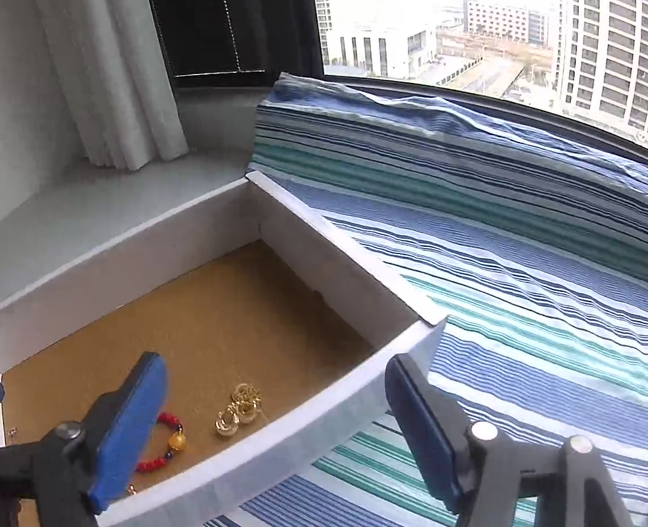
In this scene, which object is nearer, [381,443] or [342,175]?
[381,443]

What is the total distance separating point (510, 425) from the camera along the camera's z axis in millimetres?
294

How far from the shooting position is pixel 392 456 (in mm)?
289

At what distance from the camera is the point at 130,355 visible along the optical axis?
0.38m

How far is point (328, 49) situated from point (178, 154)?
40.9cm

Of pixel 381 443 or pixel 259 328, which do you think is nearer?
pixel 381 443

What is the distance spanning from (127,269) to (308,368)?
255mm

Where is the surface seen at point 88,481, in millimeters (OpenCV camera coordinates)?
(-50, 50, 57)

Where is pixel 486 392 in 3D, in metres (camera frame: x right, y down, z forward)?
(0.167, 0.128, 0.324)

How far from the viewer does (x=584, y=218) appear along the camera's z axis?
0.43 metres

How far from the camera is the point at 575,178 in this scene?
413 millimetres

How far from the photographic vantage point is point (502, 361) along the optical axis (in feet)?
1.14

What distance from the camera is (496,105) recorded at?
531 millimetres

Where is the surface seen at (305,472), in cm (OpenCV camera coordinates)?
(-1.1, 18.4, 28.3)

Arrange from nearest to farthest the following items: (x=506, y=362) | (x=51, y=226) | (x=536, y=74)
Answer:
(x=506, y=362) < (x=536, y=74) < (x=51, y=226)

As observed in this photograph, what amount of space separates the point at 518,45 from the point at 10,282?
1014 mm

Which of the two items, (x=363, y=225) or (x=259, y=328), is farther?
(x=363, y=225)

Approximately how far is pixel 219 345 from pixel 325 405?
193mm

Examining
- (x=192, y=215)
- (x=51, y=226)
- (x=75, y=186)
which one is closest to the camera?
(x=192, y=215)

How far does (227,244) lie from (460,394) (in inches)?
13.75

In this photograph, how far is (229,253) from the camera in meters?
0.49

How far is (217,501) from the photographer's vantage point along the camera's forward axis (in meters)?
0.22

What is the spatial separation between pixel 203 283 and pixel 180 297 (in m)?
0.04
